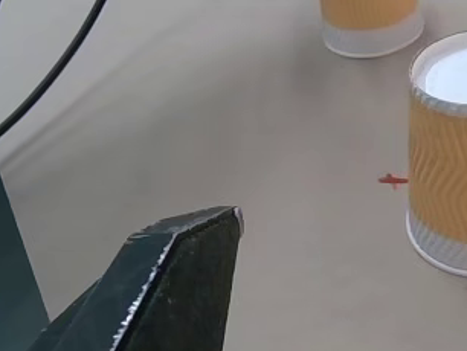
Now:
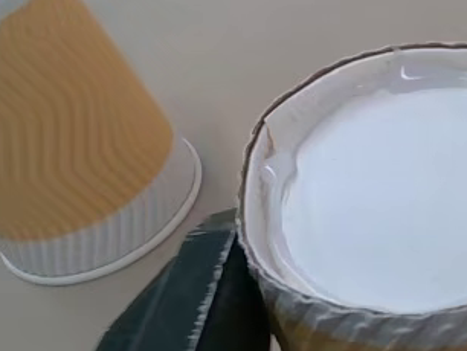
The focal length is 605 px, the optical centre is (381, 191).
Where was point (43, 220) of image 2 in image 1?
out of view
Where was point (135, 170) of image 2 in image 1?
out of view
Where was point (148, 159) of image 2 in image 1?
out of view
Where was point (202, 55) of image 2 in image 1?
out of view
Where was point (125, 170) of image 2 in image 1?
out of view
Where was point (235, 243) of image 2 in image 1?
on the gripper
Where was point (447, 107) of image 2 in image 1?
out of view
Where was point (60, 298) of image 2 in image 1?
out of view
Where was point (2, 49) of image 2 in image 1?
out of view
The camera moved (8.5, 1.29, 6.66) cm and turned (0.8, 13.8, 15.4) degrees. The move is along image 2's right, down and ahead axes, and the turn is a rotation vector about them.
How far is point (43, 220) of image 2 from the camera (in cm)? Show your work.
Same point in image 1: out of view, so can't triangulate
Estimated depth ≈ 18.2 cm
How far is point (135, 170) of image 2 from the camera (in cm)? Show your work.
Same point in image 1: out of view, so can't triangulate
Estimated depth ≈ 19.1 cm
